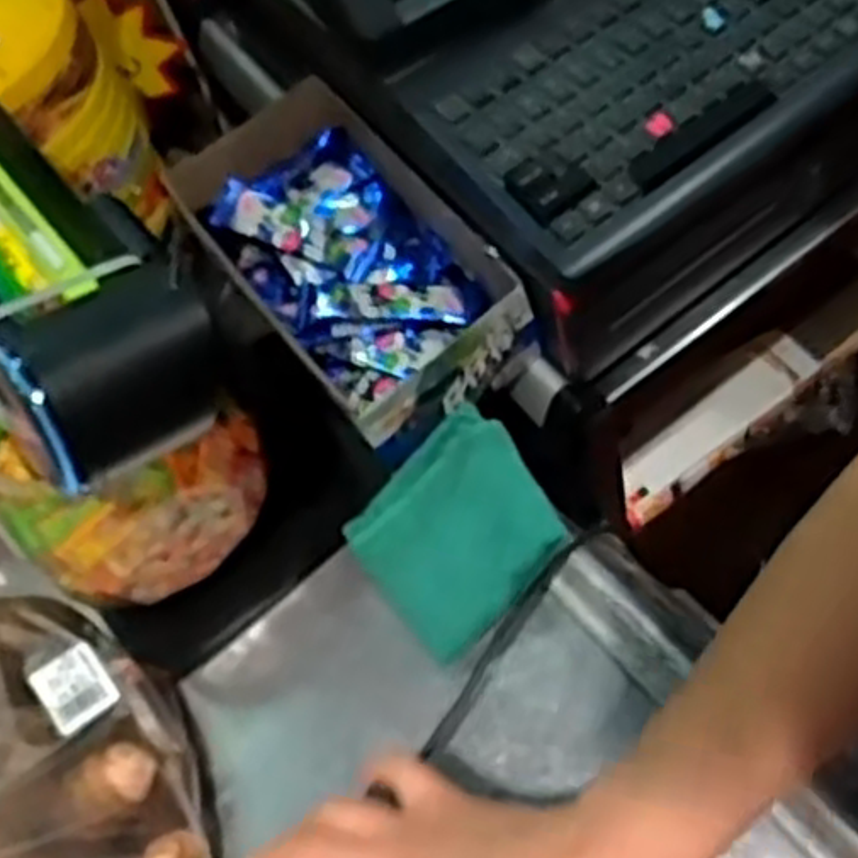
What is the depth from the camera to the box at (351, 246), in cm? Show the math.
Edges: (240, 125), (473, 399)
Physical span across the view ~ 22.9 cm
Span in pixels = sqrt((473 - 240)**2 + (399 - 125)**2) = 360 px
Focal length ~ 1120 px
Distance = focal length * physical span / span in pixels = 1120 * 22.9 / 360 = 71.2 cm
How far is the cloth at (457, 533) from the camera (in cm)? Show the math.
Edges: (524, 462), (390, 607)
Physical span across the view ~ 11.2 cm
Span in pixels = sqrt((524 - 390)**2 + (607 - 462)**2) = 197 px
Distance = focal length * physical span / span in pixels = 1120 * 11.2 / 197 = 63.7 cm
